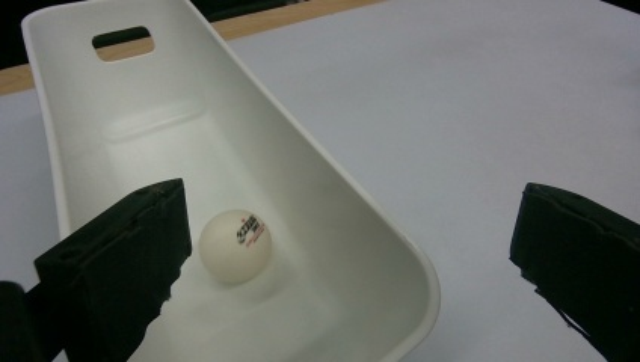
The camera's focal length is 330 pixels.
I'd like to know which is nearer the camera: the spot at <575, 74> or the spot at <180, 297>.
spot at <180, 297>
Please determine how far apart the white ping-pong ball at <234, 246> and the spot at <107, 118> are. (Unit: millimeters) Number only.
182
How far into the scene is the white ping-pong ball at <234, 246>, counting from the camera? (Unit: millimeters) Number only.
171
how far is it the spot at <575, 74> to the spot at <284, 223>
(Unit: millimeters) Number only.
379
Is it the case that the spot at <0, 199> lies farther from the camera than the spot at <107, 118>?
No
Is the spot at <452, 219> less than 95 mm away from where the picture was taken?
No
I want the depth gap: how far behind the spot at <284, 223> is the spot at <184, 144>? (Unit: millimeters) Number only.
52
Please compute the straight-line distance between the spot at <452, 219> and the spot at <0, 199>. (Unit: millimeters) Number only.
318
